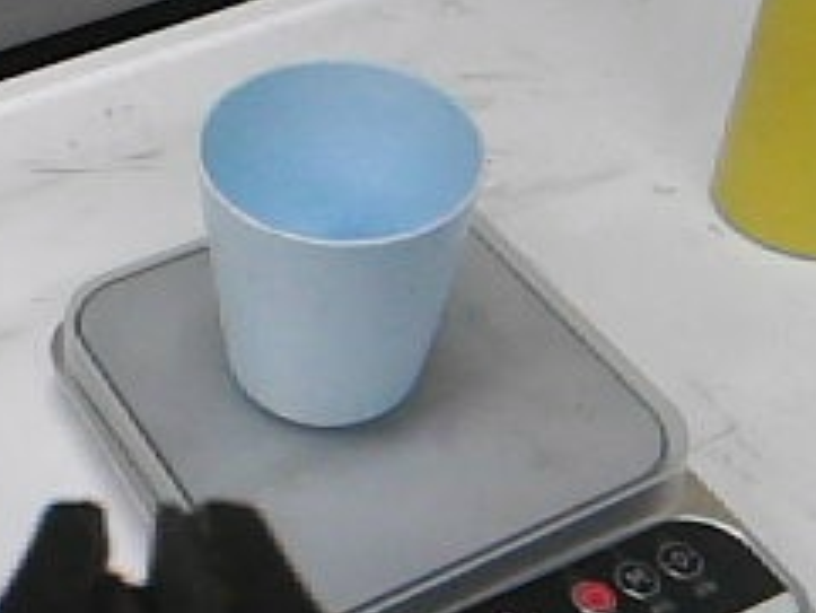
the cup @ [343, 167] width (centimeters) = 6.3
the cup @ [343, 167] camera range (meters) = 0.467
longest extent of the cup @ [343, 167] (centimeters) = 9.9
